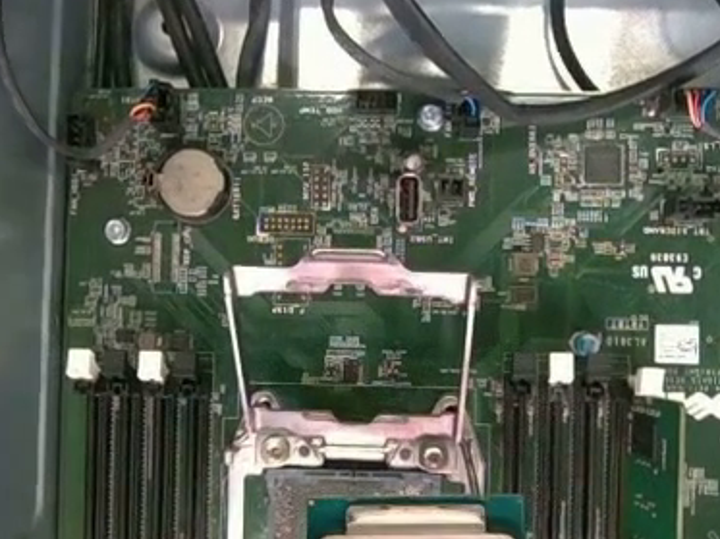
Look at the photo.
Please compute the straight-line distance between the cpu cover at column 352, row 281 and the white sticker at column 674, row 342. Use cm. 9.7 centimetres.
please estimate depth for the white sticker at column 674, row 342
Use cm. 22.3 centimetres.
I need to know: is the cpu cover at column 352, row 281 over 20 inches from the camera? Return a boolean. False
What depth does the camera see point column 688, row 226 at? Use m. 0.226 metres.
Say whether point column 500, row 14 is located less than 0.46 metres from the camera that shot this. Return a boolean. True
